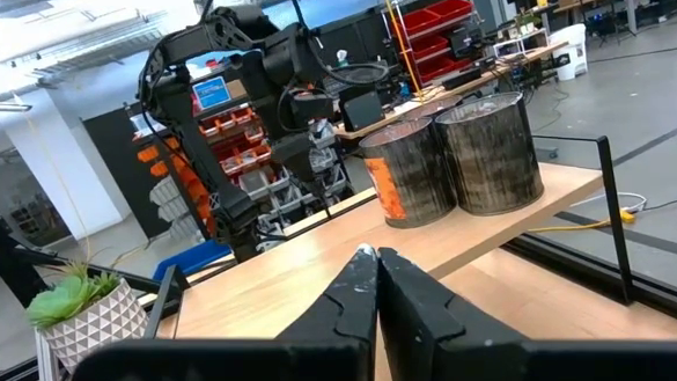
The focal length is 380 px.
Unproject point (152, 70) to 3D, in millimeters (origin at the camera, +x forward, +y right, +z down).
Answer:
(631, -316, -204)

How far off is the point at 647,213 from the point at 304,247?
2090 millimetres

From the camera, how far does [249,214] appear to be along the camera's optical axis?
2.386 ft

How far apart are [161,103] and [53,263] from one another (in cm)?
33.6

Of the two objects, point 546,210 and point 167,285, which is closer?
point 546,210

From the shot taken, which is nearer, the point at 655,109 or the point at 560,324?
the point at 560,324

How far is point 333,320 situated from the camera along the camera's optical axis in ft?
0.206

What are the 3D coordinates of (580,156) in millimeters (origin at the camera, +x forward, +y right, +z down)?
(2603, 1694, -235)

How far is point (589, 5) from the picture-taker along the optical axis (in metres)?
5.399

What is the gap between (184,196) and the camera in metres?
2.521

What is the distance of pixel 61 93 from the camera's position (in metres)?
4.215

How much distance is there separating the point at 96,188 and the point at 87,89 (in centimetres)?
114.9

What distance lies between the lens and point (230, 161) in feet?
7.787

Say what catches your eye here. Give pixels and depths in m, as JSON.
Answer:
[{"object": "jars", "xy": [451, 158], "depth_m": 0.334}]

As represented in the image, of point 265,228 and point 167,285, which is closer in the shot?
point 167,285

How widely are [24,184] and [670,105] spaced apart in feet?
21.130

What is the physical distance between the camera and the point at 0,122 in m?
4.085

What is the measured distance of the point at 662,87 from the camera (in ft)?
10.702
